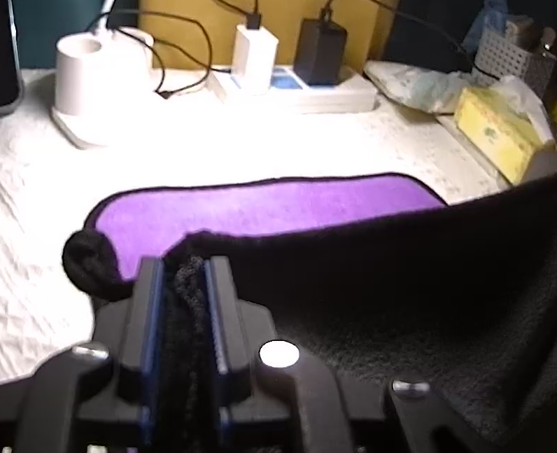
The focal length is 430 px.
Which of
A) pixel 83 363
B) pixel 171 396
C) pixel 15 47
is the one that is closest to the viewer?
pixel 83 363

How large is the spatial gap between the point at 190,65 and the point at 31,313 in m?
0.340

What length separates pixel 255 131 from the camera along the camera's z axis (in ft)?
1.332

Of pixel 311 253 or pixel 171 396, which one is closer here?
pixel 171 396

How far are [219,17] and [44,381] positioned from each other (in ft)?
1.444

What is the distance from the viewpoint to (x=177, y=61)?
44.6cm

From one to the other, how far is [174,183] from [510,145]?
1.079ft

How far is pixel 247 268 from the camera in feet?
0.434

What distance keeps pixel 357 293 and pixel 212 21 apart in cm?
38.2

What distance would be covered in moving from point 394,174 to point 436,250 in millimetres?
242

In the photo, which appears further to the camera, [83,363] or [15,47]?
[15,47]

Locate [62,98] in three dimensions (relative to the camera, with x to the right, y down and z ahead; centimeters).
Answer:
(-18.9, -11.2, 33.2)

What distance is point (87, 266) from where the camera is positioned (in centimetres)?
12.5

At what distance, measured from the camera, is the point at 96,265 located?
125 mm

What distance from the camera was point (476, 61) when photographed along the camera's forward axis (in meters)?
0.571

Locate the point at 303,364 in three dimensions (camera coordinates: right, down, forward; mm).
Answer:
(6, 27, 81)

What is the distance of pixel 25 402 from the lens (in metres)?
0.059

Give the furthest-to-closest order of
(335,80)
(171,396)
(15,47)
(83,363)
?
1. (335,80)
2. (15,47)
3. (171,396)
4. (83,363)

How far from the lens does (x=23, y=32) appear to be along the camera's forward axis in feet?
1.141

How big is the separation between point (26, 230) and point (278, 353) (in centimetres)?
23.4

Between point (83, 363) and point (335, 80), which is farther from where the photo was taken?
point (335, 80)

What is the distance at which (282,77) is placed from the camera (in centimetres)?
45.7

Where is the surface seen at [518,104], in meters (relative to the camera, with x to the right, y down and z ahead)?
(0.266, -0.116, 0.400)
